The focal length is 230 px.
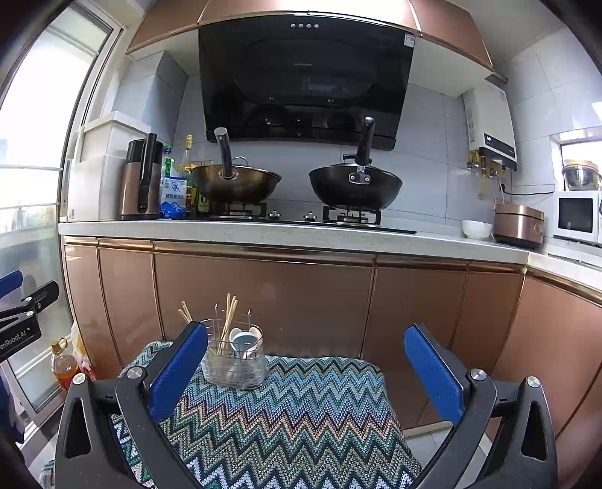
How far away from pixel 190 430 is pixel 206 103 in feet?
3.803

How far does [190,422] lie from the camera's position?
30.7 centimetres

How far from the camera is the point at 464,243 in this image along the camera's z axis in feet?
1.706

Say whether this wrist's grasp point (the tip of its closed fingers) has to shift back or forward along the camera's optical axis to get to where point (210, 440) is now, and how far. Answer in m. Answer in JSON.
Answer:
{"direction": "forward", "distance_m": 0.148}

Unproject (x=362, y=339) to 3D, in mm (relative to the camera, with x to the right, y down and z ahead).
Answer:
(148, 218, 572)

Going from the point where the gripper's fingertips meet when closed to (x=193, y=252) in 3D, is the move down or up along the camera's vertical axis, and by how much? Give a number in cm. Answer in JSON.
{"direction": "up", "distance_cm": 4.6}

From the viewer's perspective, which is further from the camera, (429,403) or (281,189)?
(281,189)

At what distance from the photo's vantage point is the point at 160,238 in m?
0.511

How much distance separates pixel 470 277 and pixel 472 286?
1.21 inches

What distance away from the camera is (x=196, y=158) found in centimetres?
103.1

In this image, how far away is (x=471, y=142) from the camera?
955mm

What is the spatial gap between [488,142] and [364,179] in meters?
0.933

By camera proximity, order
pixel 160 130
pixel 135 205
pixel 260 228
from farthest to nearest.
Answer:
pixel 160 130
pixel 135 205
pixel 260 228

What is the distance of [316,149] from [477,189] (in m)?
0.959

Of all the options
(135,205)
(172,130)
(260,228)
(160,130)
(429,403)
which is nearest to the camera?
(260,228)

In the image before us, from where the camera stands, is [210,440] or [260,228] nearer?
[210,440]

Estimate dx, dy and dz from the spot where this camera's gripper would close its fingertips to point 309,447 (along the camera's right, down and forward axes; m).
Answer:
(0.005, 0.286, 0.165)

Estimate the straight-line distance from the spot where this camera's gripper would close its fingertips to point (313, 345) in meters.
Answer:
0.485

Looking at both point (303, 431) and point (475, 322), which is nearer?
point (303, 431)

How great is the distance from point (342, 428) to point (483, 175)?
1417 millimetres

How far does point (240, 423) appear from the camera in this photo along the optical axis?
0.332 metres

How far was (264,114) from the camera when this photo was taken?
2.902 feet

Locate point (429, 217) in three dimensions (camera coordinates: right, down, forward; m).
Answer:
(0.645, -0.205, 1.084)

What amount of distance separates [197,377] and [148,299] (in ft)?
0.907

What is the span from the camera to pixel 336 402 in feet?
1.325

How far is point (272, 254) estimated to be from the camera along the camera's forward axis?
52.5 cm

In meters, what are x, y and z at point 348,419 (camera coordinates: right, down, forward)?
(0.081, 0.312, 0.358)
